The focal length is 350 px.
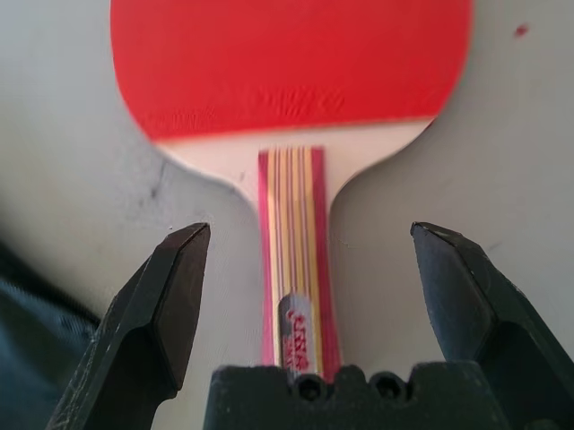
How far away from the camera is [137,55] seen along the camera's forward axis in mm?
137

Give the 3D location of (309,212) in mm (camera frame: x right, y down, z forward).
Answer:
(9, -1, 112)

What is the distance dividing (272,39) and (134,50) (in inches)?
2.15

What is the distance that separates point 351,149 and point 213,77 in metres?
0.058

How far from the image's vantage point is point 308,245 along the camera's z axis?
0.361 feet

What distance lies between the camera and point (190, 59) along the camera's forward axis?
5.24 inches

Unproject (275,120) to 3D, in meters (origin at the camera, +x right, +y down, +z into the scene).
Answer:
(-0.002, -0.034, 0.125)

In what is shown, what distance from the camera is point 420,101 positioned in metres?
0.120

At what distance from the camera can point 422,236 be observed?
110 millimetres

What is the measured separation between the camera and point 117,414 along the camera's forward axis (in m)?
0.066

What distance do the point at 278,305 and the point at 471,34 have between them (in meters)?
0.123

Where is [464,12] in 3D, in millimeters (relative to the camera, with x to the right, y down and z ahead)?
(64, -71, 123)

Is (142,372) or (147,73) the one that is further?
(147,73)

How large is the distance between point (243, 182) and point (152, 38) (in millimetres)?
70

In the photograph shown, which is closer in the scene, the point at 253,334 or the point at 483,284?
the point at 483,284

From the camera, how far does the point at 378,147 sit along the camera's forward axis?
0.394 ft

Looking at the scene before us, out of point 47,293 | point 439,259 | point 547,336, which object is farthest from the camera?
point 47,293

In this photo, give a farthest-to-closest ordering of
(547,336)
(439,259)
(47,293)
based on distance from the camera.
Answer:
(47,293), (439,259), (547,336)

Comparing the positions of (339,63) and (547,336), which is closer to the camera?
(547,336)

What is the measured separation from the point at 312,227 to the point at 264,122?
0.043 metres

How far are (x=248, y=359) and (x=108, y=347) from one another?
6.8 cm

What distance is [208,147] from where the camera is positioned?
0.128 meters

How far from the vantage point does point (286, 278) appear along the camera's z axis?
110mm
